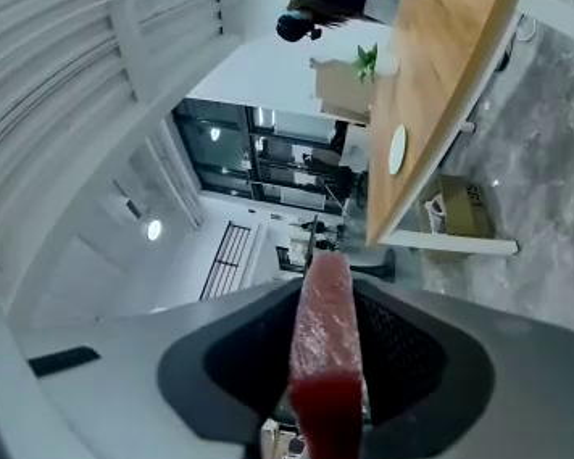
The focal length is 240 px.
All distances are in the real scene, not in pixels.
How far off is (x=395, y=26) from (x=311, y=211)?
19.700 feet

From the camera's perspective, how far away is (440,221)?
1.396m

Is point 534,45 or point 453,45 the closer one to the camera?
point 453,45

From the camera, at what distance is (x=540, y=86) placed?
662 mm

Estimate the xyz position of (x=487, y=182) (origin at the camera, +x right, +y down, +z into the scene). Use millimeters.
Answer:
(1197, -223, 1152)

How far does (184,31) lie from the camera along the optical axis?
221.4cm

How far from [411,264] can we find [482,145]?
1.047 m

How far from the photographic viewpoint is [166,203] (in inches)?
278.83

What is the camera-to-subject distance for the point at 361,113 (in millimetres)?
3546

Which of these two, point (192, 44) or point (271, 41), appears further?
point (271, 41)

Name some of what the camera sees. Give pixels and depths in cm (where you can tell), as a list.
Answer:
- meat [326,318]
- plate [399,147]: 65.3 cm

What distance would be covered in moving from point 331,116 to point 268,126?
1.523 metres

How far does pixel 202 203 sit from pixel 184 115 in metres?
3.098

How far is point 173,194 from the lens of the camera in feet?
21.664

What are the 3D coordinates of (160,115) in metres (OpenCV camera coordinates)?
(-1.290, -1.053, 2.148)

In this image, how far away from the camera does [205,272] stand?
7434 mm

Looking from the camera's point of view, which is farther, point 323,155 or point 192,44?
point 323,155

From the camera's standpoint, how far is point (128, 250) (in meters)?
5.986
